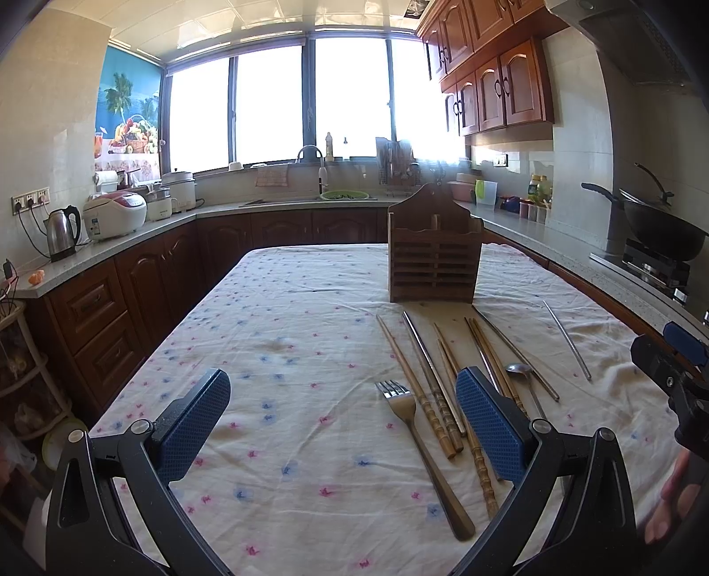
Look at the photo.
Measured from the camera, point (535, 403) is 20.6 cm away.
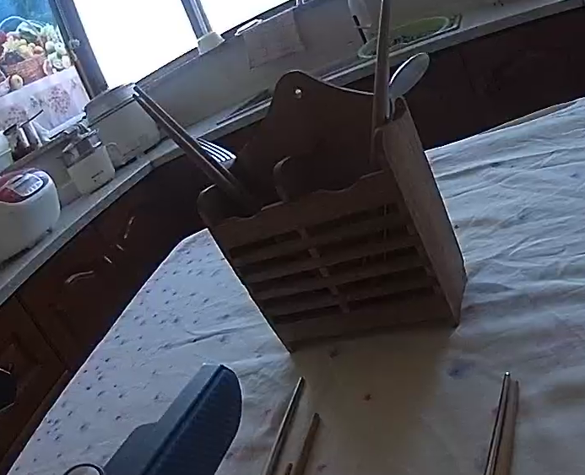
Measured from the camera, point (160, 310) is 58.1 cm away.
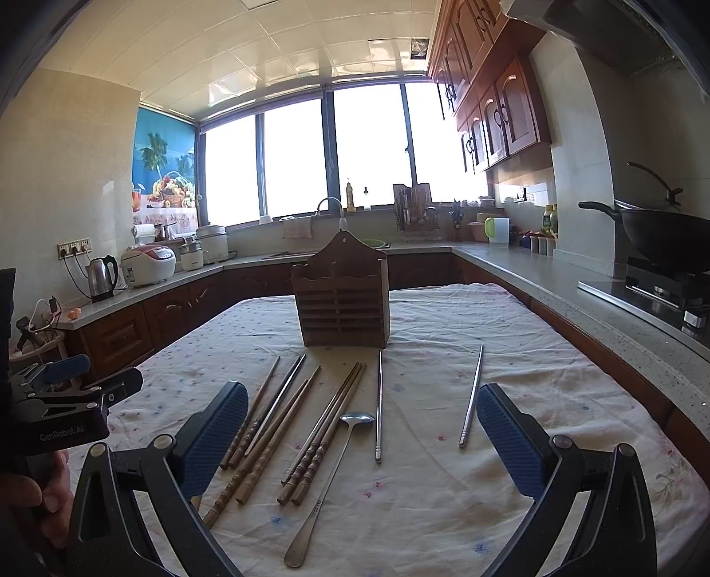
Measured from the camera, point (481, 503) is 13.8 cm away.
